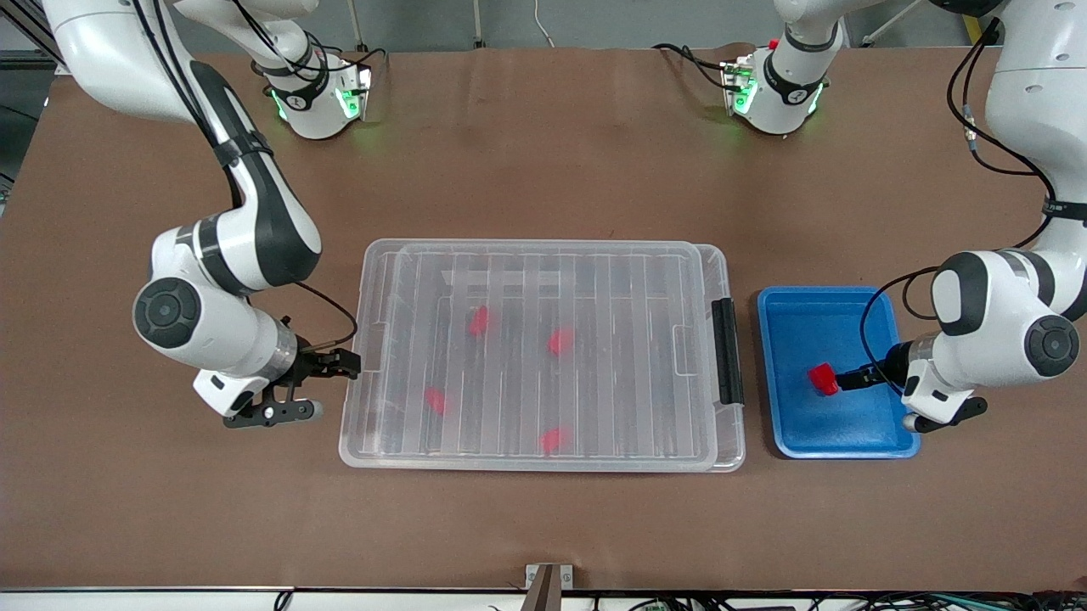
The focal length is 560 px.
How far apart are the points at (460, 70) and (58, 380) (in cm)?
107.3
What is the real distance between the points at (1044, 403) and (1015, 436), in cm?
9.8
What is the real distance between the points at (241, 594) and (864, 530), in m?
1.096
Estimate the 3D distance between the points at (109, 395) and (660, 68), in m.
1.384
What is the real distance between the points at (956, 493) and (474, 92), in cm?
128.1
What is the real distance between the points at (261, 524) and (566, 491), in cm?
55.2
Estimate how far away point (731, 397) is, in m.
0.891
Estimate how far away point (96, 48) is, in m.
0.561
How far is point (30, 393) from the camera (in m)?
1.088
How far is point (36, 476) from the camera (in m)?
1.033
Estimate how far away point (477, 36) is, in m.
2.467
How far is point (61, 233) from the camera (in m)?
1.220
